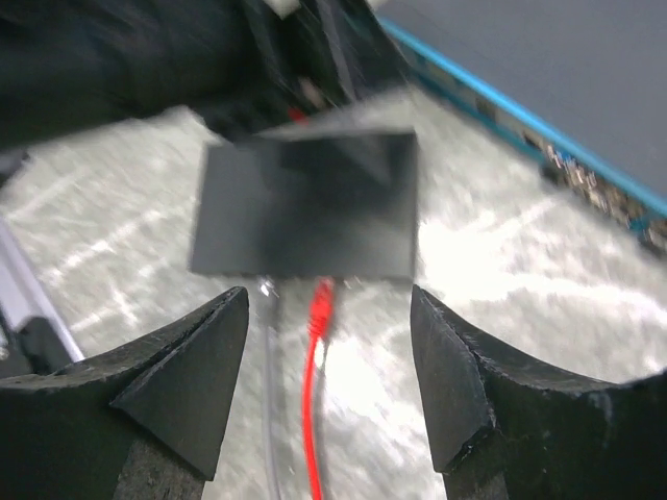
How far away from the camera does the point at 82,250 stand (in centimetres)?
35.9

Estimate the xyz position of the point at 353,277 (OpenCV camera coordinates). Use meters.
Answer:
(0.008, 0.019, 0.261)

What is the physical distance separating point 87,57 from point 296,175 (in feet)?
0.535

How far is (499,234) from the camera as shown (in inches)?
10.41

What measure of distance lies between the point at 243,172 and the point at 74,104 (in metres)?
0.166

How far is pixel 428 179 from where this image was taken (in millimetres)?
285

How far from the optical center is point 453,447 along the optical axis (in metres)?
0.088

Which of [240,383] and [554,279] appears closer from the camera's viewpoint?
[554,279]

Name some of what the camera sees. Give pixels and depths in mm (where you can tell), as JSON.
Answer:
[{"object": "red plug", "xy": [321, 304], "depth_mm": 280}, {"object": "thin red cable", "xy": [311, 417]}]

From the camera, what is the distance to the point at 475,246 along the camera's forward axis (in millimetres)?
267

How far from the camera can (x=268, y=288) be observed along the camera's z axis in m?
0.301

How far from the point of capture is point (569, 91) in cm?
22.9

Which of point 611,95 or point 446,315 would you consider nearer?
point 446,315

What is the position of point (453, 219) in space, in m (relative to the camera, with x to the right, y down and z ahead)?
(0.075, -0.019, 0.275)

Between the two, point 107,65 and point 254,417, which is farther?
point 254,417

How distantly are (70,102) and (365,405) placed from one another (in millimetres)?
225

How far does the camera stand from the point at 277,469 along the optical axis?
0.892ft

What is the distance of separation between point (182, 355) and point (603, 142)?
0.232m
